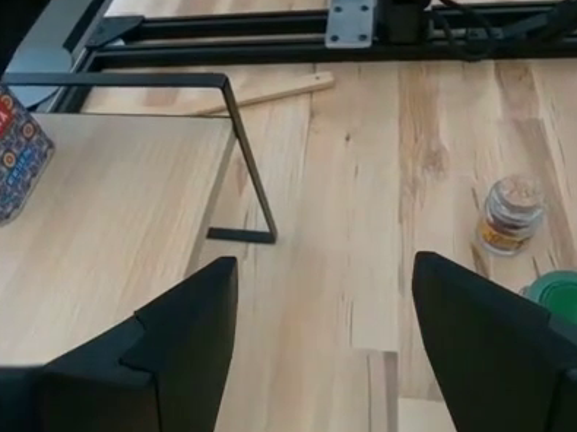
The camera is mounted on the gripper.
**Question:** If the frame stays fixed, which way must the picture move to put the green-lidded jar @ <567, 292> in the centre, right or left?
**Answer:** left

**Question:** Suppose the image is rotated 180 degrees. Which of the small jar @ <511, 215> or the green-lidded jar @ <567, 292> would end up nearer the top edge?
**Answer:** the green-lidded jar

